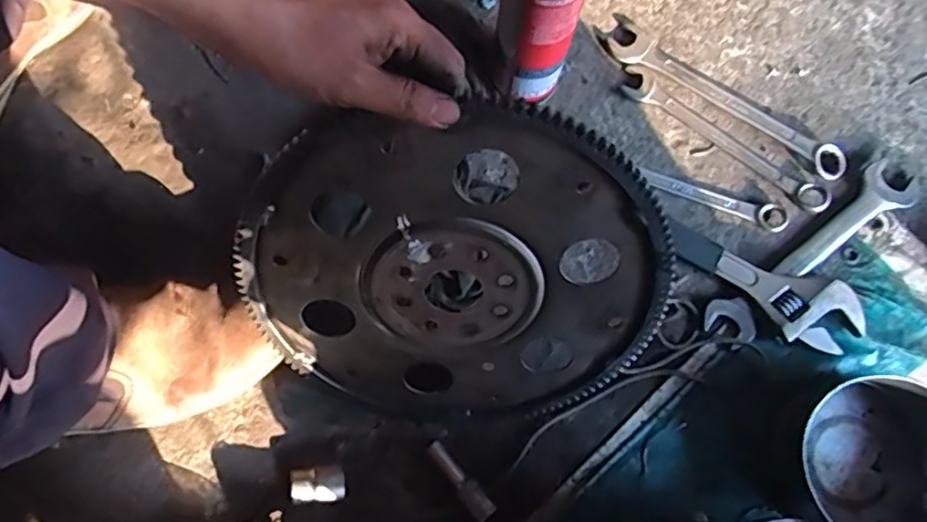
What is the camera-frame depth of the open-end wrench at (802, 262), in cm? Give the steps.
Edges: (736, 286), (917, 181)
True size parallel to the image plane: about 19.3 cm
Size in pixels = sqrt((917 - 736)^2 + (286 - 181)^2) = 209 px
Focal length: about 630 px
Distance from the camera = focal length * true size / size in pixels = 630 * 19.3 / 209 = 58.2 cm
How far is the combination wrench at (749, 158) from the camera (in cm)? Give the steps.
Edges: (624, 69), (828, 206)
True size parallel to the image plane: about 23.5 cm
Size in pixels = sqrt((828 - 624)^2 + (206 - 69)^2) = 246 px
Distance from the camera = focal length * true size / size in pixels = 630 * 23.5 / 246 = 60.2 cm
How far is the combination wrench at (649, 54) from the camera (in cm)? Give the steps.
Edges: (610, 32), (843, 174)
True size parallel to the image plane: about 26.4 cm
Size in pixels = sqrt((843 - 610)^2 + (174 - 32)^2) = 273 px
Distance from the camera = focal length * true size / size in pixels = 630 * 26.4 / 273 = 60.9 cm
